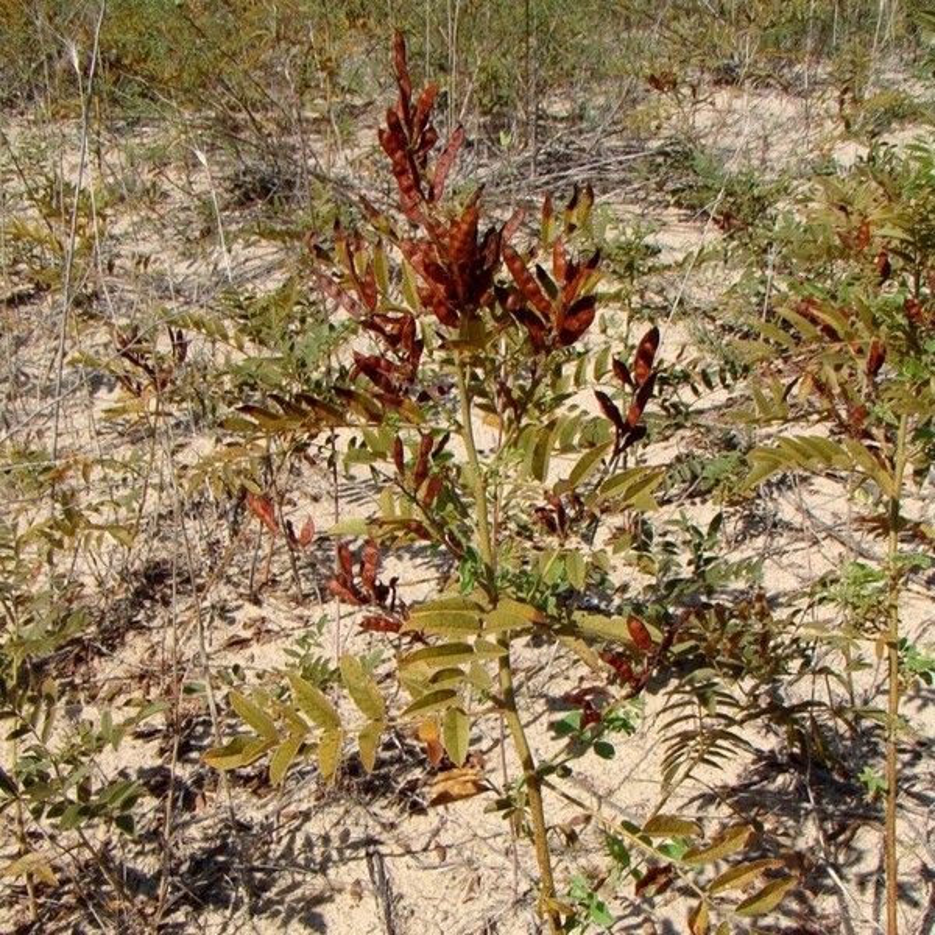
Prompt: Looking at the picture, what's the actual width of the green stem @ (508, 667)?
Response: 0.5 centimeters

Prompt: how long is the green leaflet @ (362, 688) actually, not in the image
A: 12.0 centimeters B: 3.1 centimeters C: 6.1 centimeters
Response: B: 3.1 centimeters

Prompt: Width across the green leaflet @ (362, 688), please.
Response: 1.2 centimeters

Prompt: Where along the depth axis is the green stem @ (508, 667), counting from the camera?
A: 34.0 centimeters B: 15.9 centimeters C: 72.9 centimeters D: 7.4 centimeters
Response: C: 72.9 centimeters

